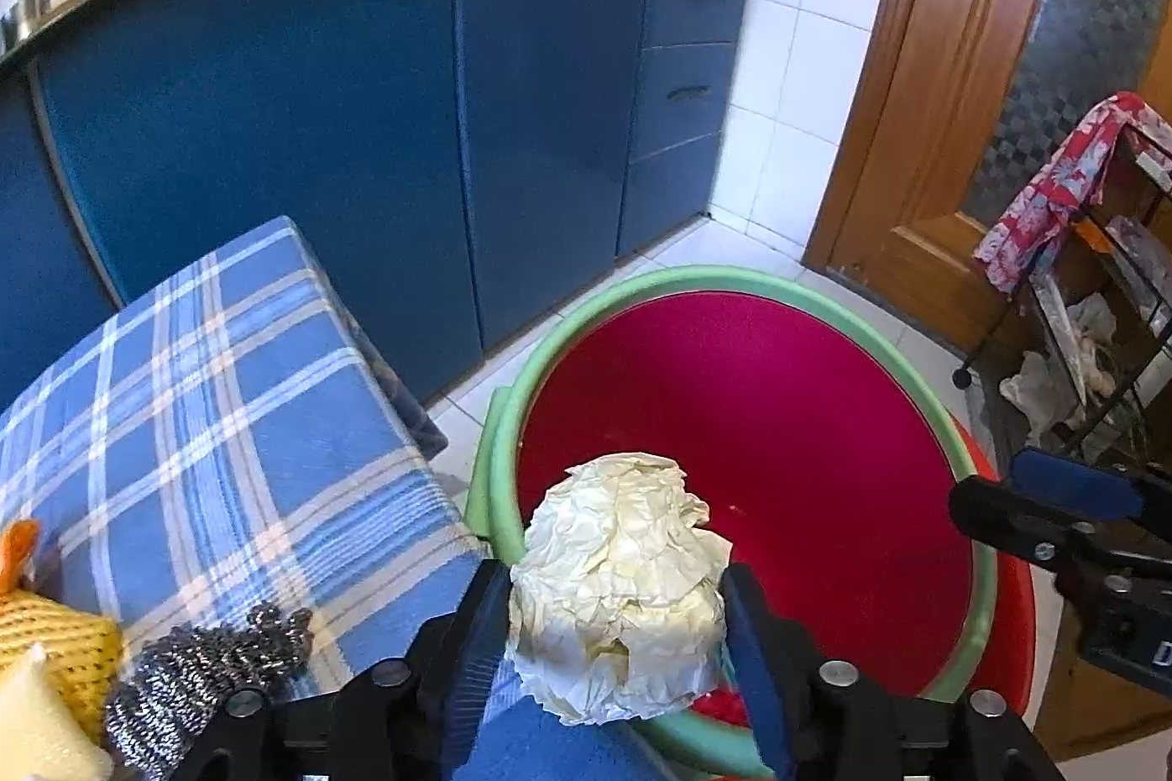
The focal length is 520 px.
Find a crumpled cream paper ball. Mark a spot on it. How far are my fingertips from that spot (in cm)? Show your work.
Where the fingertips would meet: at (620, 574), depth ~ 13.1 cm
Crumpled cream paper ball: at (620, 588), depth ~ 10.0 cm
Ahead = object depth - fingertip depth = 10.0 - 13.1 = -3.1 cm
Right of the fingertips ~ 0.0 cm
Down from the fingertips ~ -0.5 cm
Total distance = sqrt(ahead**2 + right**2 + down**2) = sqrt((-3.1)**2 + 0.0**2 + (-0.5)**2) = 3.1 cm
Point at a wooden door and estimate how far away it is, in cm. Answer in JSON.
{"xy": [969, 117], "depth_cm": 72.4}
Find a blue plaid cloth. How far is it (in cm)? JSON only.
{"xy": [238, 403], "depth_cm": 18.3}
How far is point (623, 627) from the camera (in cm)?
9.7
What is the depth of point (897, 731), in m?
0.064
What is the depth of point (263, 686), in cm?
10.7
